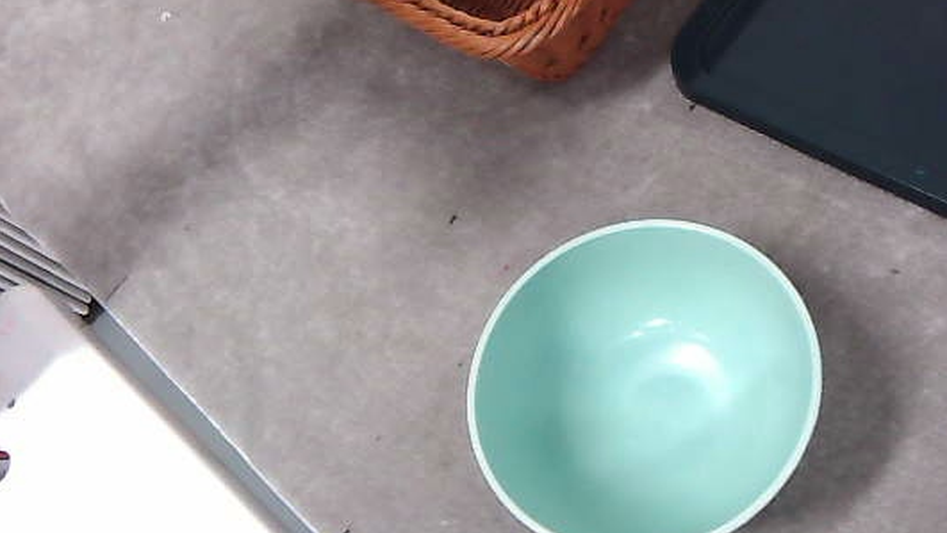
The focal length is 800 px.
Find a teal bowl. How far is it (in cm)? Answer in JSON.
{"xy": [644, 387], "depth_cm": 31.4}
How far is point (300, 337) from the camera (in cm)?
39.6
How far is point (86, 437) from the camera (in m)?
0.423
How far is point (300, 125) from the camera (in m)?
0.447
